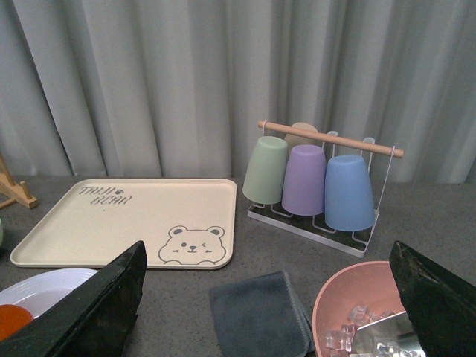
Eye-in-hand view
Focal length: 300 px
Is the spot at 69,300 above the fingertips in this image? no
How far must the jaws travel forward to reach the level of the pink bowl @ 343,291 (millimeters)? 162 millimetres
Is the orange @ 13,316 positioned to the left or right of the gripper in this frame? left
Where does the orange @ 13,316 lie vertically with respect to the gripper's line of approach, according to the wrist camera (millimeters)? 243 millimetres down
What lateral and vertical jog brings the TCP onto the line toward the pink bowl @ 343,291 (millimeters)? 116 millimetres to the right, 218 millimetres down
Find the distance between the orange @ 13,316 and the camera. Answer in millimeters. 348 millimetres
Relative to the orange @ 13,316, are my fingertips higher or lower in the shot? higher
